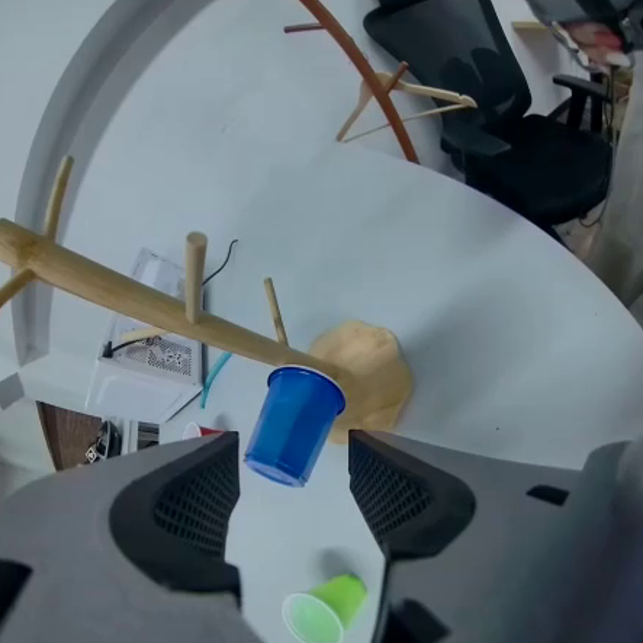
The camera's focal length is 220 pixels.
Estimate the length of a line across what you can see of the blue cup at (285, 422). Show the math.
Physical span ≈ 5.2 cm
Opposite edges: (259, 411), (325, 439)
Apparent span = √((325 - 259)² + (439 - 411)²) = 72 px
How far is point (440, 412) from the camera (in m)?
0.190
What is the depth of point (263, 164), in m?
0.657
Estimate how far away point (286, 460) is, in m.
0.129
